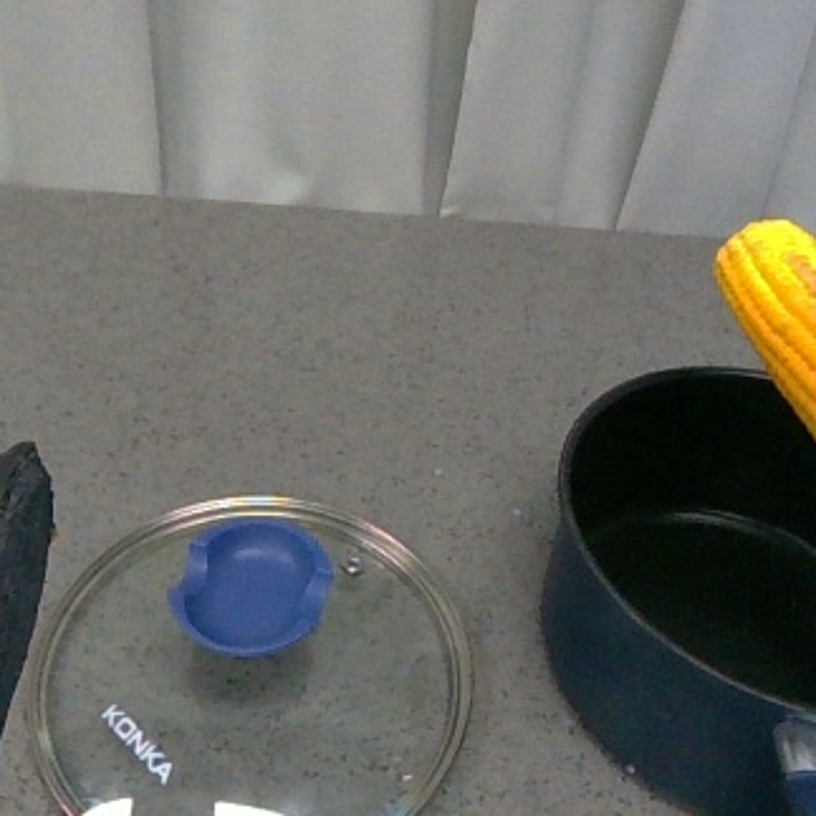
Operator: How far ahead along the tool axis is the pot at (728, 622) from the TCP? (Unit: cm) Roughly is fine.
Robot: 22 centimeters
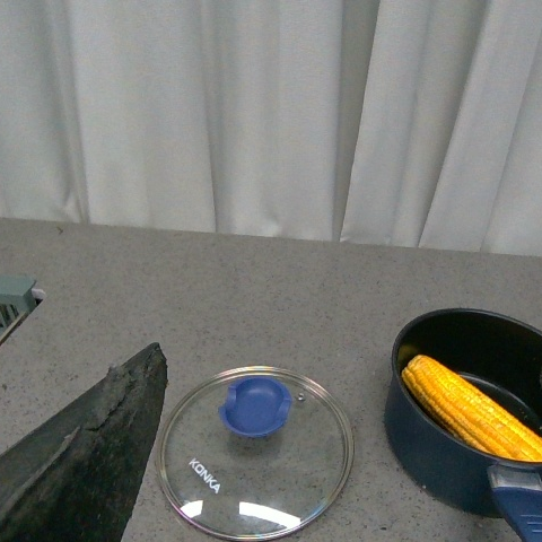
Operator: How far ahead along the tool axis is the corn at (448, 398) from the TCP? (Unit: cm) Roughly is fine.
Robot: 20 centimeters
